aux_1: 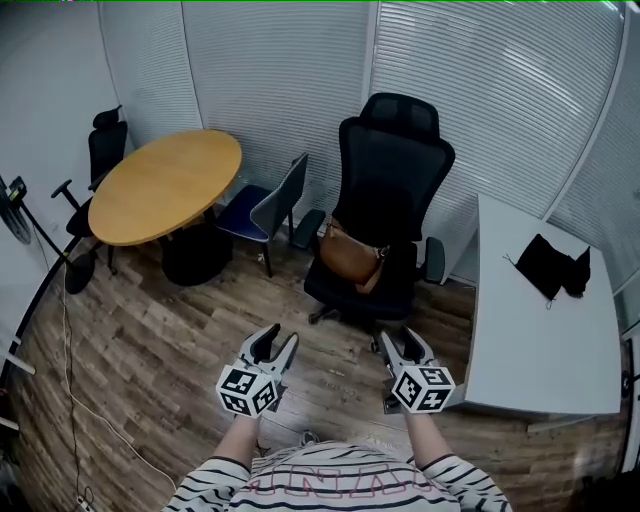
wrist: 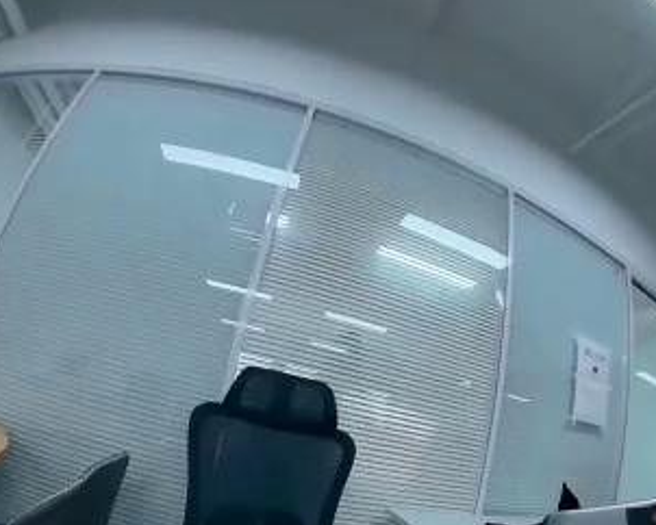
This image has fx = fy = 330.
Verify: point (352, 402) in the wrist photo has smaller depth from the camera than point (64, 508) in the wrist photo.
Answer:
no
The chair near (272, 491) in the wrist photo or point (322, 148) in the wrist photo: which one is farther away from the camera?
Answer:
point (322, 148) in the wrist photo
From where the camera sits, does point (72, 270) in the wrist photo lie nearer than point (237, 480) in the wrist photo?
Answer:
no
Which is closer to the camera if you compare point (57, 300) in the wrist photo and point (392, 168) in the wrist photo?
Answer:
point (57, 300) in the wrist photo
